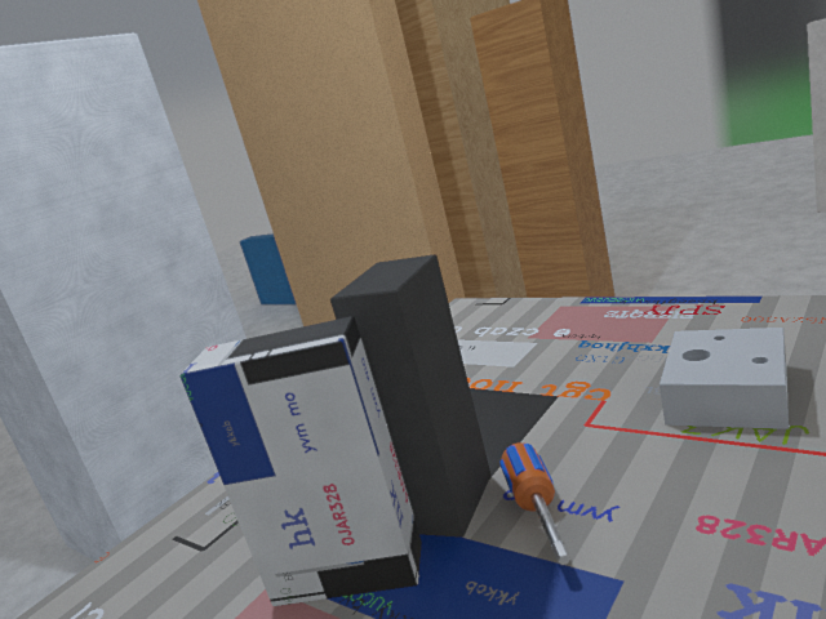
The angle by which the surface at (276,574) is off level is 90 degrees.
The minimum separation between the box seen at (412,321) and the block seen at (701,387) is 11.0cm.
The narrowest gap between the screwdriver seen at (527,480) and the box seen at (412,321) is 1.0cm.
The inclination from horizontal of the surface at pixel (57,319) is 90 degrees.
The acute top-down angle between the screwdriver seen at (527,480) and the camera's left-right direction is 86 degrees.
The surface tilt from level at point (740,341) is 0 degrees.
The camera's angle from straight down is 72 degrees.
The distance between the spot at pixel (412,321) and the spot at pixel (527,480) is 10.8cm.
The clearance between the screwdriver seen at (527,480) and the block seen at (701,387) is 8.2cm.
